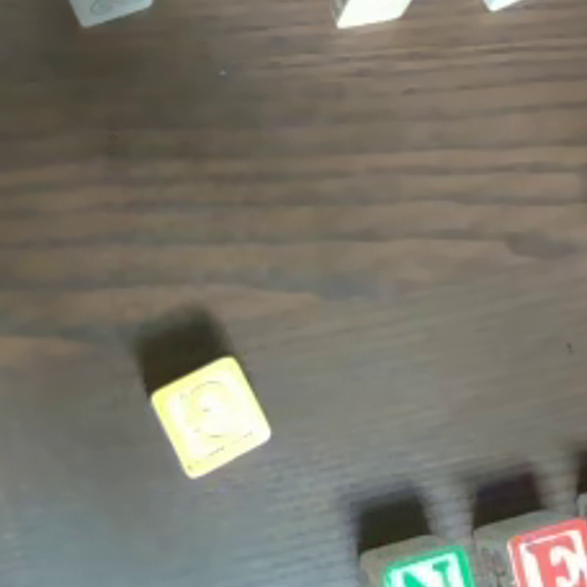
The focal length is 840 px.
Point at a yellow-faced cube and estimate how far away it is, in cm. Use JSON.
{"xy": [212, 420], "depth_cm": 27.0}
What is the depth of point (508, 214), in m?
0.335
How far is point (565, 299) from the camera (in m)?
0.332
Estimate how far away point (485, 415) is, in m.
0.317
